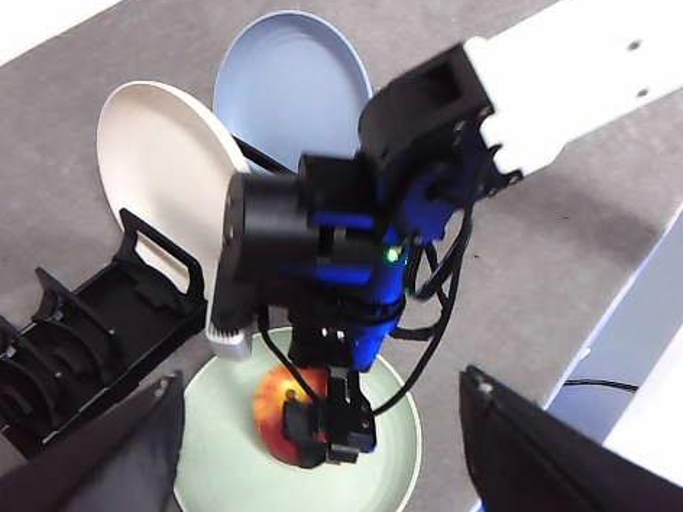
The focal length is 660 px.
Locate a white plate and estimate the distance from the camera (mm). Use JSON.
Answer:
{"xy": [161, 164], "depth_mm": 594}

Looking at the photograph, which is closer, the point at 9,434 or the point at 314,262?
the point at 314,262

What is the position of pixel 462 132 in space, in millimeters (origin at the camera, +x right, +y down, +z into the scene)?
(56, -58, 308)

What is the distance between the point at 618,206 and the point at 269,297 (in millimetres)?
471

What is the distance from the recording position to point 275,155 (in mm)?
680

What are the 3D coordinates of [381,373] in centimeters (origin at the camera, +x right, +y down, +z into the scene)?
(3.4, 10.0, 55.5)

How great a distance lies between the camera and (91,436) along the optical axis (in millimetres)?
99

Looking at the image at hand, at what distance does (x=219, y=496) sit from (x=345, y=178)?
30.0 centimetres

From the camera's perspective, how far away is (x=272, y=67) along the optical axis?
0.67m

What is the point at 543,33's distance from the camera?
0.31m

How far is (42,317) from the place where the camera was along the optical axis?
1.925 ft

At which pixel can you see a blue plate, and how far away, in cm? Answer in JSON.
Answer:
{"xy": [293, 75], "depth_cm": 65.8}

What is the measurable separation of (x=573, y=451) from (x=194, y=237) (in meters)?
0.54

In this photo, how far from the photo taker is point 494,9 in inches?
36.75

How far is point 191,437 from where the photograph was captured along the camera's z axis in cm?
53.4

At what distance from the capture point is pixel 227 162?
51.5cm

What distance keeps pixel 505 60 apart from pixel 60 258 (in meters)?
0.52

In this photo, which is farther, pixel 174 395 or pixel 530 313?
pixel 530 313

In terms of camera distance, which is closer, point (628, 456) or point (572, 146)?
point (628, 456)
